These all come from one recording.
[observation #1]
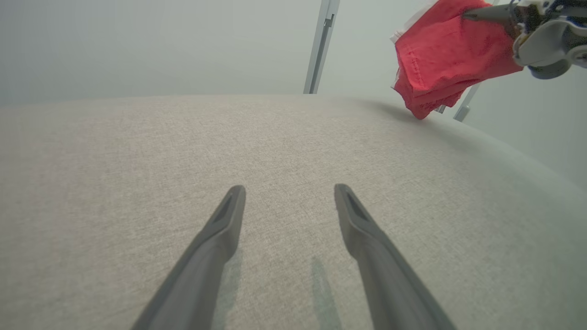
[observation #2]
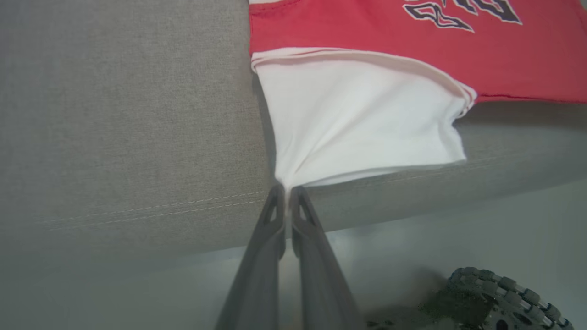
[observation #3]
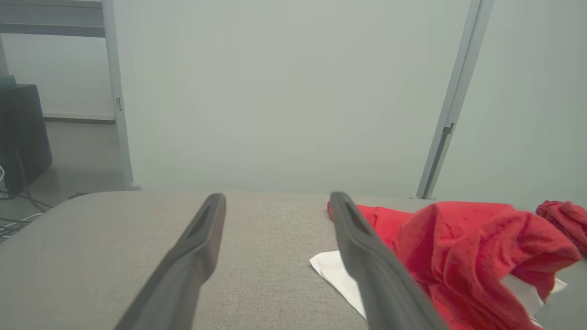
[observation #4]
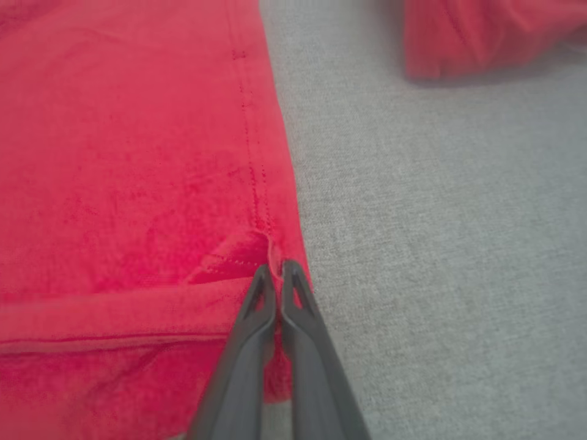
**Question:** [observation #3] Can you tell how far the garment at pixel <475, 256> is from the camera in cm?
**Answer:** 23.4 cm

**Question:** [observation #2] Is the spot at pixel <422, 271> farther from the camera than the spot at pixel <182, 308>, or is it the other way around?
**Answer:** the spot at pixel <422, 271>

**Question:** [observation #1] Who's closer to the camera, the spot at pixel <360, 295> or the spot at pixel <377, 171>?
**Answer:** the spot at pixel <360, 295>

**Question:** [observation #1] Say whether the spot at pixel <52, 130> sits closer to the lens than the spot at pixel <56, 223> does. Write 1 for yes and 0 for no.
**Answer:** 0

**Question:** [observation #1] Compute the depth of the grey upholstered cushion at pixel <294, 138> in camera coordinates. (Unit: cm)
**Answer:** 23.9 cm

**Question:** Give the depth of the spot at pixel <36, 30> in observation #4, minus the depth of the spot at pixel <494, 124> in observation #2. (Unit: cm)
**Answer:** -6.7 cm

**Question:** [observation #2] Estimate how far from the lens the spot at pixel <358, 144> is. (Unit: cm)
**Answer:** 15.3 cm

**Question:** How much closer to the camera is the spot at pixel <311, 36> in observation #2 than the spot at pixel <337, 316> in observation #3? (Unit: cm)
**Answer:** 8.5 cm

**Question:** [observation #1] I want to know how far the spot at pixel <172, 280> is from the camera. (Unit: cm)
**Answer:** 6.0 cm

